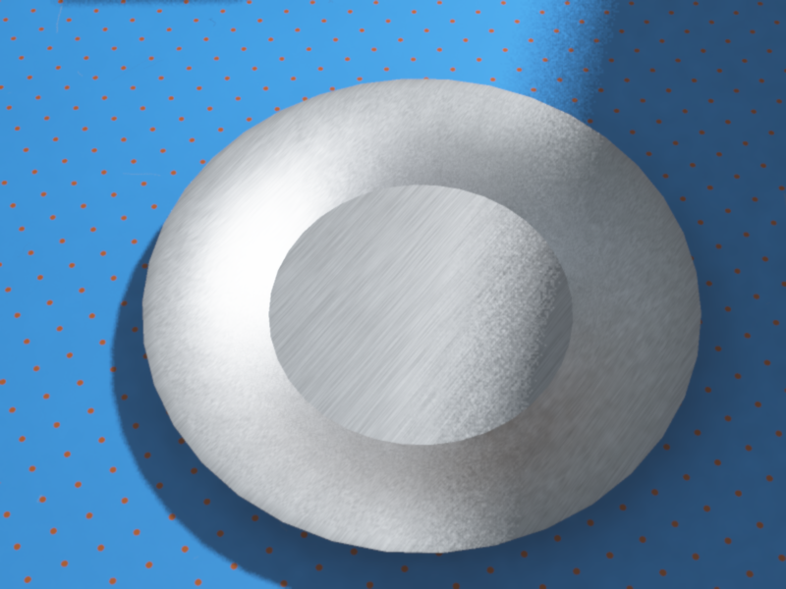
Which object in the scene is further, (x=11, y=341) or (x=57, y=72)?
(x=57, y=72)

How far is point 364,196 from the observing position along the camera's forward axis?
37.9cm

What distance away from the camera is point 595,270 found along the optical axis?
358mm

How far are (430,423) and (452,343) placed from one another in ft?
0.088

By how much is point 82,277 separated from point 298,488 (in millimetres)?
104

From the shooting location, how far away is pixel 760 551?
320 millimetres

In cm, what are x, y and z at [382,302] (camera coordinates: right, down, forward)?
(-0.3, 0.2, 35.8)

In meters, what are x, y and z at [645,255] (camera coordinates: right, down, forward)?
(0.074, -0.011, 0.356)

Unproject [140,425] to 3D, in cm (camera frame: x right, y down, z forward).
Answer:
(-7.2, 3.7, 34.3)

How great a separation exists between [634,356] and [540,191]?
64mm

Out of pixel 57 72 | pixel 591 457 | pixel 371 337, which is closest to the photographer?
pixel 591 457

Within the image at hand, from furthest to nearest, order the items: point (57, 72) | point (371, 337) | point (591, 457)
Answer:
1. point (57, 72)
2. point (371, 337)
3. point (591, 457)

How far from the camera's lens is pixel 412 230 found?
14.65 inches

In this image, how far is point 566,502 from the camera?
313 millimetres

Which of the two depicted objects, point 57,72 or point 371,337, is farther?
point 57,72

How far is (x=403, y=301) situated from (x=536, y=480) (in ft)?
0.232

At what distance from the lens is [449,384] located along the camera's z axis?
1.127 ft

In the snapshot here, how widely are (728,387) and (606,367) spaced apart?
3.8 cm

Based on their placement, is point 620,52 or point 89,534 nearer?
point 89,534

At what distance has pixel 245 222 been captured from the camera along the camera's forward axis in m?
0.367

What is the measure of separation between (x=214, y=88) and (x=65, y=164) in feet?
0.184

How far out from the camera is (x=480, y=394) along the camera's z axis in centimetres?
34.2

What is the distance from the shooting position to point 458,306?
0.357 meters
